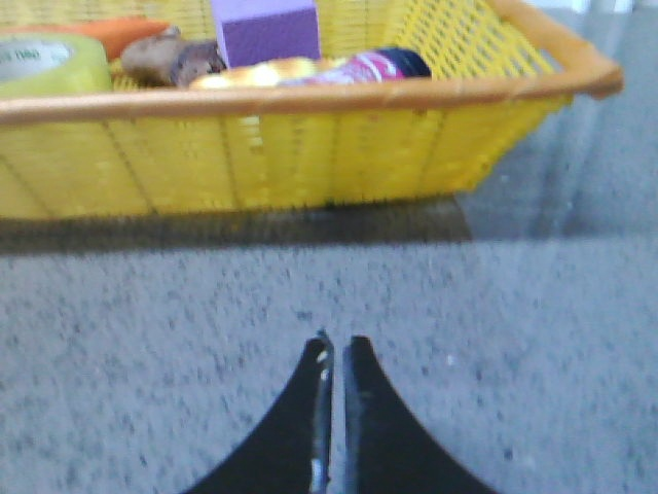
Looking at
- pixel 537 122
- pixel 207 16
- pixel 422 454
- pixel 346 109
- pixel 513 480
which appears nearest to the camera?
pixel 422 454

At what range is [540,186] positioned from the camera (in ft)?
0.92

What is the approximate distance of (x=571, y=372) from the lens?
0.602 ft

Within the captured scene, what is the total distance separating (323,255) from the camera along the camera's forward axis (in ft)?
0.78

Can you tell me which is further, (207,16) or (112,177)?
(207,16)

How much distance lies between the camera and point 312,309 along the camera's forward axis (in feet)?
0.69

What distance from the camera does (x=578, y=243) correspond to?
0.792 ft

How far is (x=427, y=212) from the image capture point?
26.4 cm

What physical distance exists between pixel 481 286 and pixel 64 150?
0.18m

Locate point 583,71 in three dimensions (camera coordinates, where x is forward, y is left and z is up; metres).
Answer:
(0.189, -0.093, 0.061)

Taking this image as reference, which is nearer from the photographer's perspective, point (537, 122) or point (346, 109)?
point (346, 109)

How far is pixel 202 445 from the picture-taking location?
16.5 centimetres

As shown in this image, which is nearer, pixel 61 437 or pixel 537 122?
pixel 61 437

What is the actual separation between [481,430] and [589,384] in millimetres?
45

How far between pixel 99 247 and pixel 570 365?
8.40 inches

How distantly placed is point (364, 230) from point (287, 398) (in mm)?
171

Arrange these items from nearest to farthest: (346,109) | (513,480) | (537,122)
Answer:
(513,480) → (346,109) → (537,122)

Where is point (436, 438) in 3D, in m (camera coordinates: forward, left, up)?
(0.165, -0.034, -0.066)

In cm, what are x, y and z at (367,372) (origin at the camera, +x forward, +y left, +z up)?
(9.4, -0.6, -2.5)

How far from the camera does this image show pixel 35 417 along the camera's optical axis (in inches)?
6.80

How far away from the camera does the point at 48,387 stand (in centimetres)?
18.2

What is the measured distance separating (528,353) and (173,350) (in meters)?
0.14

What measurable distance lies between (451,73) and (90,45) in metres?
0.21
